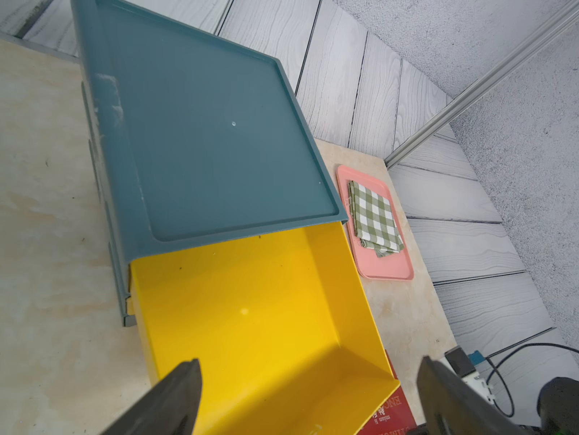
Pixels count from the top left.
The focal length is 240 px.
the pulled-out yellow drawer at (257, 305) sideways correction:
4.3 centimeters left.
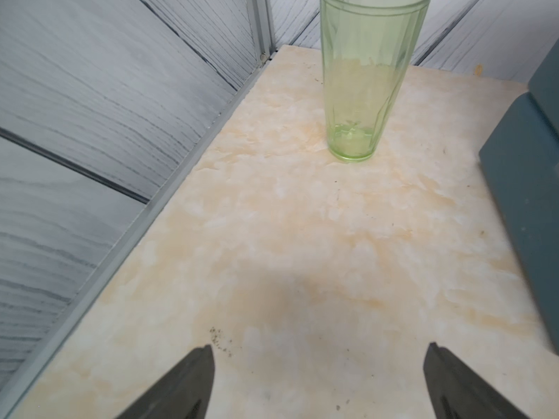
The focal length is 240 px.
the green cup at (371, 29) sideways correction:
4.2 centimeters right.
